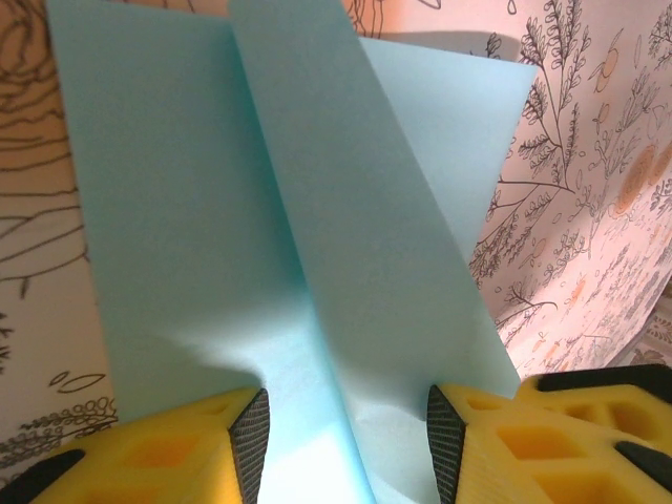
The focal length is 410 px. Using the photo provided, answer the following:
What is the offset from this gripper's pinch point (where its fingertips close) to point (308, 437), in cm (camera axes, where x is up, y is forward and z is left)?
(-1.6, 1.8, 1.0)

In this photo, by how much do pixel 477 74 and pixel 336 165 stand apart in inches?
1.98

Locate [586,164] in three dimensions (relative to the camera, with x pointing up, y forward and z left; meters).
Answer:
(0.035, 0.161, -0.098)

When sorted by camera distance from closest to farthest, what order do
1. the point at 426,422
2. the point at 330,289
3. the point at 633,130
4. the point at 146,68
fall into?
the point at 146,68, the point at 330,289, the point at 426,422, the point at 633,130

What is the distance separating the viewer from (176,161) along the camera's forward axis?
5.9 centimetres

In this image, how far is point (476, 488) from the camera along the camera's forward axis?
0.06m

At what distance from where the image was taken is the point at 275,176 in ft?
0.23

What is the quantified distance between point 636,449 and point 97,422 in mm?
86

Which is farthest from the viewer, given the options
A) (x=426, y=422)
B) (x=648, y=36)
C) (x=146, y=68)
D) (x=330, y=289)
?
(x=648, y=36)

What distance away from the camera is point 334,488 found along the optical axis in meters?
0.13

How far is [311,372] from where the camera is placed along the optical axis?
0.326 feet

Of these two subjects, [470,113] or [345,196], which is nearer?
[345,196]

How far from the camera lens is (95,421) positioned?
0.07 meters

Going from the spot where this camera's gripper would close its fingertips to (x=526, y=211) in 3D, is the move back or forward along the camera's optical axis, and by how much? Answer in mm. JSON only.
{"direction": "forward", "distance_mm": 50}

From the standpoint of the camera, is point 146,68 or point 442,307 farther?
point 442,307

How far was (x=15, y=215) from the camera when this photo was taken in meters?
0.05

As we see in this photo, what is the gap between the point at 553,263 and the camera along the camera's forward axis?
0.613ft

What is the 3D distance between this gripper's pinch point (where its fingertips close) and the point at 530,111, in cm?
9.4

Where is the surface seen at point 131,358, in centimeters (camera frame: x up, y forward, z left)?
(-1.8, 6.8, 3.5)

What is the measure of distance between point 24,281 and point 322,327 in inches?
1.92

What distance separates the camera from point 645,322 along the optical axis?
550mm

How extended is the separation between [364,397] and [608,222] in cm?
19.3

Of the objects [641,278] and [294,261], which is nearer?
[294,261]

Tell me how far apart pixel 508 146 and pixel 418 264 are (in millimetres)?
61

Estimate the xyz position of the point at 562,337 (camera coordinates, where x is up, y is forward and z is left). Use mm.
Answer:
(-55, 264, -145)

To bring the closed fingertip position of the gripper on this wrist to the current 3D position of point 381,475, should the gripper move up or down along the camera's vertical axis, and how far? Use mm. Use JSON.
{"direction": "down", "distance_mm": 30}

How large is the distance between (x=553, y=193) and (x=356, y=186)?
0.381ft
